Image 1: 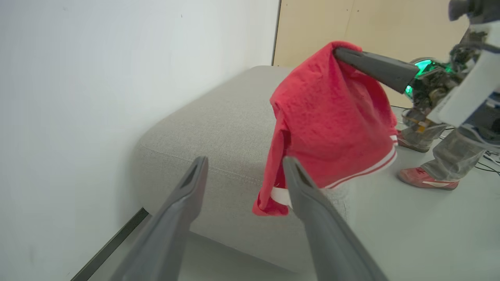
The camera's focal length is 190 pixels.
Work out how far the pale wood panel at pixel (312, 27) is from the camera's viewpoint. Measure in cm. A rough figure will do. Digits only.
167
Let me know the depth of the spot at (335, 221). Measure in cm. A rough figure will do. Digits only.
6
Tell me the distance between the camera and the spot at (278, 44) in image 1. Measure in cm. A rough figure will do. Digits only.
181
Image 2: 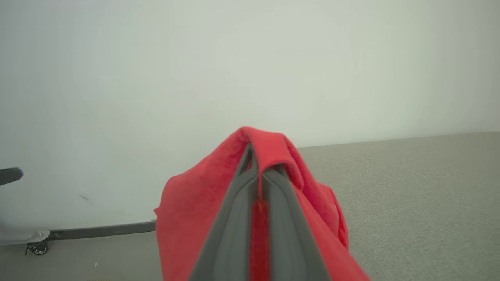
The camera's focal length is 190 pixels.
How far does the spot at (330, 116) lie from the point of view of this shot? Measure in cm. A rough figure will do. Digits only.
62
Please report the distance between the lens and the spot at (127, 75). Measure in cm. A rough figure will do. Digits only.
49
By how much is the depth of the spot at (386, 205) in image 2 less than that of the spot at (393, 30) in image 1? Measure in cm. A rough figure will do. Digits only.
121
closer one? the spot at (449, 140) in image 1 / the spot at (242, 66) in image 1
spot at (449, 140) in image 1
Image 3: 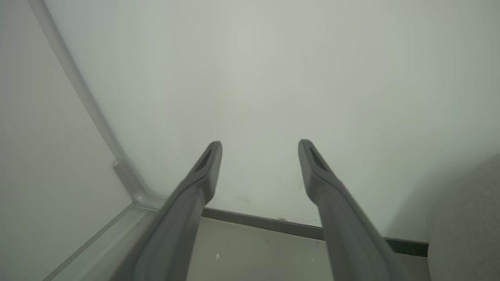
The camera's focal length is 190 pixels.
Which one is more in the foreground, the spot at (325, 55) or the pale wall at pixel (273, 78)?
spot at (325, 55)
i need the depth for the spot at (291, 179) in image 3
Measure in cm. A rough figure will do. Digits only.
46
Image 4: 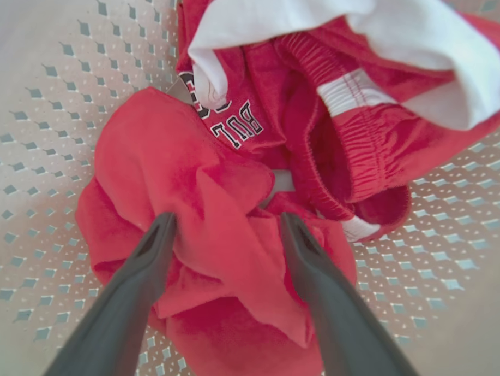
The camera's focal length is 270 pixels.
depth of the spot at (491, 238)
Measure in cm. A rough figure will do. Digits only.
14
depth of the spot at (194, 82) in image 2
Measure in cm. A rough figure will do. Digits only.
52
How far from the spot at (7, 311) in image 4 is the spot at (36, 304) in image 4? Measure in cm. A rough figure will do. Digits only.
2
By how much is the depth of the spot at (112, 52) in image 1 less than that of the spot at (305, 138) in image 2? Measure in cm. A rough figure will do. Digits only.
21
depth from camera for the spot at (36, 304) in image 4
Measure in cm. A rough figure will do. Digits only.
16
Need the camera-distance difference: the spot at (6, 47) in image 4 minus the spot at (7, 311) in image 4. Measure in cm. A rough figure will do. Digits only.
-3
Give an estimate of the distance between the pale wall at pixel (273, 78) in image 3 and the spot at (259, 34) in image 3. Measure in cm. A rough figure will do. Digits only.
8
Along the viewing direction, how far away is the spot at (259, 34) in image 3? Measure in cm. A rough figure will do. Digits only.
33
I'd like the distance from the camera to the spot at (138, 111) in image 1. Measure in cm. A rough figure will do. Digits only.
54
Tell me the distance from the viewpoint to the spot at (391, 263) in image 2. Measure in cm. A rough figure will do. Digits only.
23
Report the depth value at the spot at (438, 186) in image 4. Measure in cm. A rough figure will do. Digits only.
17
